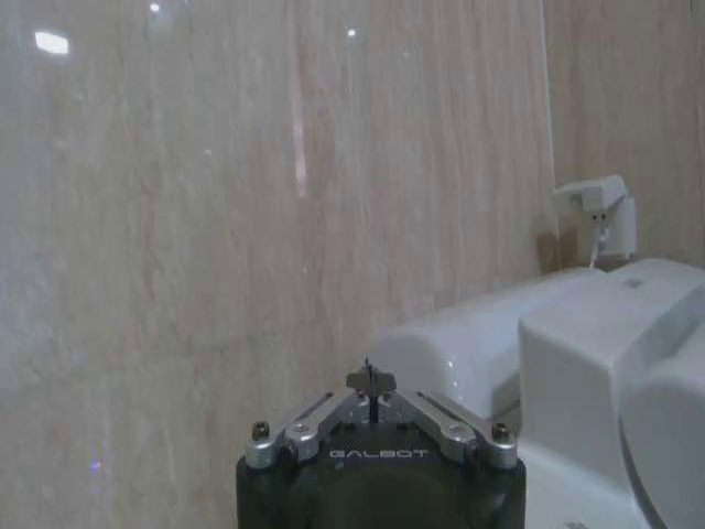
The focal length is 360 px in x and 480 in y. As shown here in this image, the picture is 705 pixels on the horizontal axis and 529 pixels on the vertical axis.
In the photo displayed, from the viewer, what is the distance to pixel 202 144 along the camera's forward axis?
372mm

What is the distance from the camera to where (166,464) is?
1.080 ft

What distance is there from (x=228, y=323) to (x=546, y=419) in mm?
301

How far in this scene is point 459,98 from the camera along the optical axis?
26.33 inches

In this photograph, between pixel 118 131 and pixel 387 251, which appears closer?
pixel 118 131

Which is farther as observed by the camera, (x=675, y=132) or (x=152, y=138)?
(x=675, y=132)

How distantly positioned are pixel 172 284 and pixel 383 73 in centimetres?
38.5

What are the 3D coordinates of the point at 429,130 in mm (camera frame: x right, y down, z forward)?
(126, -180, 606)

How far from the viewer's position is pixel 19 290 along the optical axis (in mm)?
277

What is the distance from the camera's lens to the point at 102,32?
326 millimetres

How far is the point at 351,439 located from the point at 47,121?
331 millimetres

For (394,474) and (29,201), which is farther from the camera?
(29,201)

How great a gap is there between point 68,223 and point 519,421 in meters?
0.423

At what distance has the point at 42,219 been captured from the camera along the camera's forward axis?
0.948 feet

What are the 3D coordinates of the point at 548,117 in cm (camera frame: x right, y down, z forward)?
(47.2, -28.3, 86.3)

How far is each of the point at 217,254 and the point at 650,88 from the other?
853 mm

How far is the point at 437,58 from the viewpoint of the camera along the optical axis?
0.634m

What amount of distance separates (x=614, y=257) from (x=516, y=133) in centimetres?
29.7

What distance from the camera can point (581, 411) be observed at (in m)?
0.250

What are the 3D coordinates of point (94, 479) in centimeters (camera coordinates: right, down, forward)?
(-21.6, 12.9, 29.6)

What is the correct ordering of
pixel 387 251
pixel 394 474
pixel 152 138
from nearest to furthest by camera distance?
1. pixel 394 474
2. pixel 152 138
3. pixel 387 251

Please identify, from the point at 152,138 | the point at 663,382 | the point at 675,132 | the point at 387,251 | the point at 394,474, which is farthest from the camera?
the point at 675,132

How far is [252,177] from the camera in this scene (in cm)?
40.4
